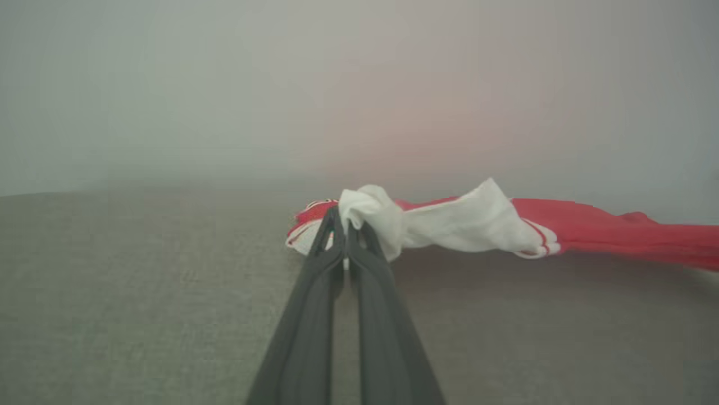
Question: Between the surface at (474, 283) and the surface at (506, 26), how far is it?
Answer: ~303 mm

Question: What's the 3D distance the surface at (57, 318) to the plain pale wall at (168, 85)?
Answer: ~319 mm

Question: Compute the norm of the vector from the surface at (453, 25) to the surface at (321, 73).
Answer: ~171 mm

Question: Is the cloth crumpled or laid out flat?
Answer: crumpled

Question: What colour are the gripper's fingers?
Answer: dark grey

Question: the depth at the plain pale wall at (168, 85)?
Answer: ~371 mm

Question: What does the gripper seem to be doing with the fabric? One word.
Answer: grasping

